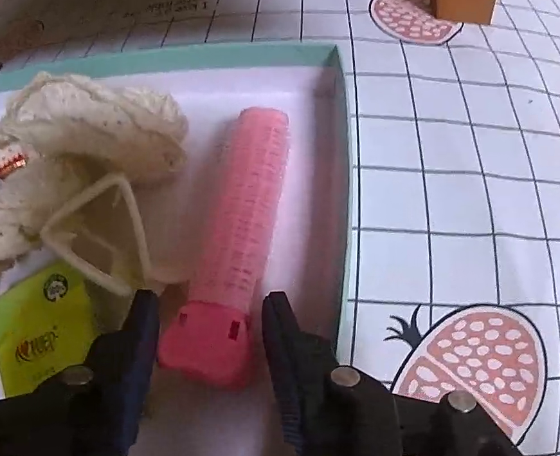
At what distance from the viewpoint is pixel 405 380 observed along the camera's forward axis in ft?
0.43

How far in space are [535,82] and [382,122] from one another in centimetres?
10.8

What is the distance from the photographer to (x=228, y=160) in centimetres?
14.9

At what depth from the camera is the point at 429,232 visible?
0.15 metres

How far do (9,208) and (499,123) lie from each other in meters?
0.22

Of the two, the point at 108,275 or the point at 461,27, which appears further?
the point at 461,27

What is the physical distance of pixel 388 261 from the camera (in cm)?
15.1

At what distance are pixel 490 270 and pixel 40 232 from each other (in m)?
0.17

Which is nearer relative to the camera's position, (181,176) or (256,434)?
(256,434)

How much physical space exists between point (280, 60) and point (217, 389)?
14.4 cm

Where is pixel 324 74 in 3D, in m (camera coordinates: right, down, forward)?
(0.023, -0.071, 0.176)

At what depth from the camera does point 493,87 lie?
185 millimetres

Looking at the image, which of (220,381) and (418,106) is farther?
(418,106)

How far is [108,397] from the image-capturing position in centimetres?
7.4

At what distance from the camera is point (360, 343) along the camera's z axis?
0.14 m

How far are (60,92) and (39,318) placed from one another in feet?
0.30

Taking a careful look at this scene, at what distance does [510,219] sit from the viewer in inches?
6.02

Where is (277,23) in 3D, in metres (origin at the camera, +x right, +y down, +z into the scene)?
(0.002, -0.125, 0.221)

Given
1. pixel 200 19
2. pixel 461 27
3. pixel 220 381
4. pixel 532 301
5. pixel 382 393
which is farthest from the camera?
pixel 200 19

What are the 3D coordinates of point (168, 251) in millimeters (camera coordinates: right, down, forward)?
(-46, 10, 158)

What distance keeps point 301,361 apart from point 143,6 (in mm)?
274

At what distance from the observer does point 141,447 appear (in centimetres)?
12.4

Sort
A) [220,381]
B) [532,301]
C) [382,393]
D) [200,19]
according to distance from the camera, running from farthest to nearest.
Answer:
[200,19] > [532,301] > [220,381] > [382,393]
